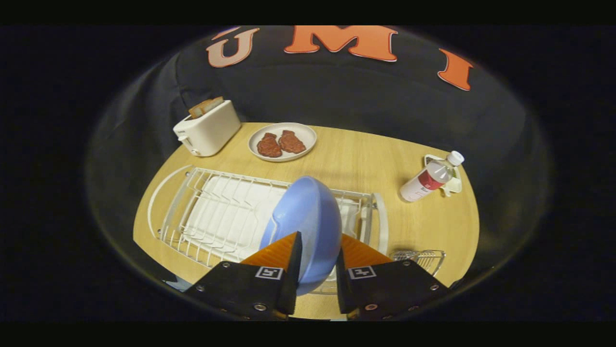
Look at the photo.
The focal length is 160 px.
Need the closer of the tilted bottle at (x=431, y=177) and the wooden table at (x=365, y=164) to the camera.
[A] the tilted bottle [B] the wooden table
A

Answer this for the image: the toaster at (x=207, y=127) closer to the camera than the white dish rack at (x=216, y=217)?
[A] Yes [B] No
B

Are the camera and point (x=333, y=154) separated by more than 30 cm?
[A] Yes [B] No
A

